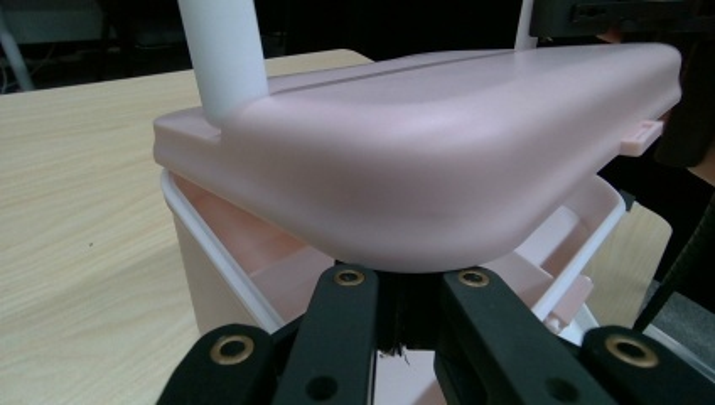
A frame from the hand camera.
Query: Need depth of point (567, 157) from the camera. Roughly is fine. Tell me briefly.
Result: Roughly 105 mm.
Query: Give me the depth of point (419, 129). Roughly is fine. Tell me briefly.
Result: The camera is 67 mm from point (419, 129).
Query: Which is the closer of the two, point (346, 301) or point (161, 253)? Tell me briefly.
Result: Going with point (346, 301).
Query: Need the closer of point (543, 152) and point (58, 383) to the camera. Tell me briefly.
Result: Closer: point (543, 152)
